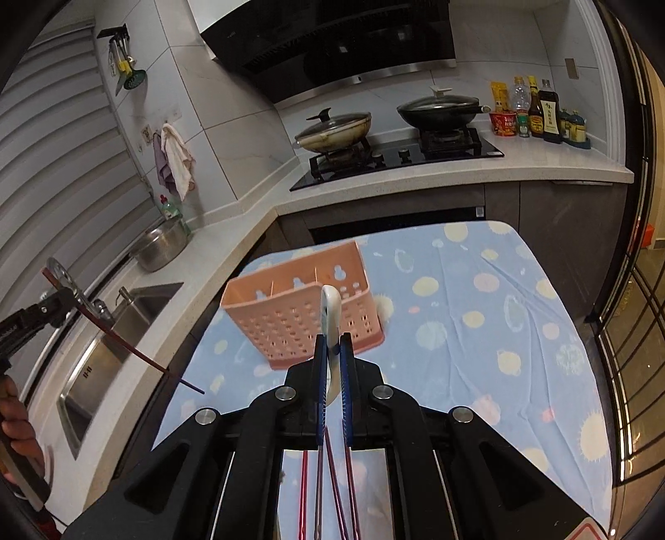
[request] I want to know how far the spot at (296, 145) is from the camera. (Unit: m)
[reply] approx. 1.245 m
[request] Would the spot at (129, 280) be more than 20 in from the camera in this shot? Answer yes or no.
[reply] yes
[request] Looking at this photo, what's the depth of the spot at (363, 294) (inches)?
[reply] approx. 11.9 in
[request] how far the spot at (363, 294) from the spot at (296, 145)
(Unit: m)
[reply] approx. 1.220 m
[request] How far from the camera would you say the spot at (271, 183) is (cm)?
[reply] approx. 105.1 cm
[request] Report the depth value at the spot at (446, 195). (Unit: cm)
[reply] approx. 67.3 cm
